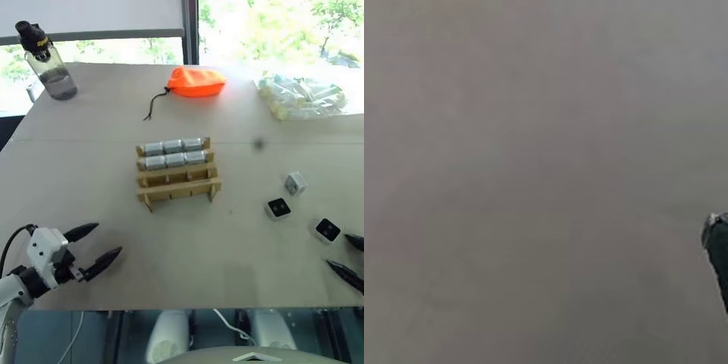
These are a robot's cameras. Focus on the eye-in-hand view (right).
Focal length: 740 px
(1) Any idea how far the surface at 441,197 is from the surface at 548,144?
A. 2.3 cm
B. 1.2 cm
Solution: A
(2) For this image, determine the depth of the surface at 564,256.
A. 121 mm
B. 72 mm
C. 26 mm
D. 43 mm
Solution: A
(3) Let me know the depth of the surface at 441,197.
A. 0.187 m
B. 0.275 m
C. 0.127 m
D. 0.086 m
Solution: C
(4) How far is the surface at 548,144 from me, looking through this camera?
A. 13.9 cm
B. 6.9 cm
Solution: A
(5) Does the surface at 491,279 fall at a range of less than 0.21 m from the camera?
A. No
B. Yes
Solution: B
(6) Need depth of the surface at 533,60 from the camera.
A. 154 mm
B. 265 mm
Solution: A
